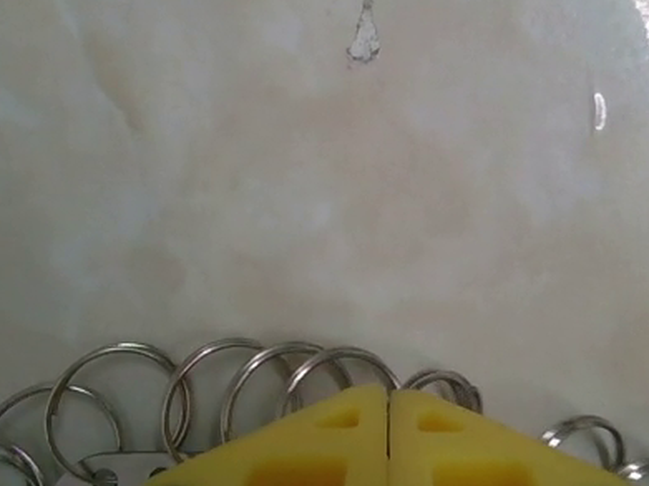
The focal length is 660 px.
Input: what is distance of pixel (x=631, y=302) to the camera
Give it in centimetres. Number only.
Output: 11.0
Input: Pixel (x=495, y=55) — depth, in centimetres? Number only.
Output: 11.3
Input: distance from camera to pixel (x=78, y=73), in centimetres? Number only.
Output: 12.2
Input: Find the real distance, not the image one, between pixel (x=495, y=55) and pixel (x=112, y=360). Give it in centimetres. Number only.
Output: 8.7
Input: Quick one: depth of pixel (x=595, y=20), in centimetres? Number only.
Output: 11.0
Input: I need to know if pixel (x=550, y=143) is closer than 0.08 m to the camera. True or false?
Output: false
